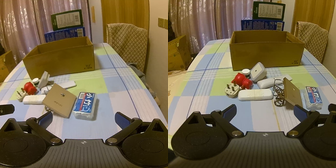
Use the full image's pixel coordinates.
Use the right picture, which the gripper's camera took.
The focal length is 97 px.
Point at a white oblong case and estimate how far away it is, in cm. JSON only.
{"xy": [255, 95], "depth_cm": 30.6}
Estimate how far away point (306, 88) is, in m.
0.323
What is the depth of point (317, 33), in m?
0.777
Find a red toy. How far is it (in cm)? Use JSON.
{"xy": [241, 81], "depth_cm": 32.8}
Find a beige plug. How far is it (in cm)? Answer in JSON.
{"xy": [231, 90], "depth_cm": 30.6}
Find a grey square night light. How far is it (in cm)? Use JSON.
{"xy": [257, 71], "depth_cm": 35.4}
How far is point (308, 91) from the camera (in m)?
0.308
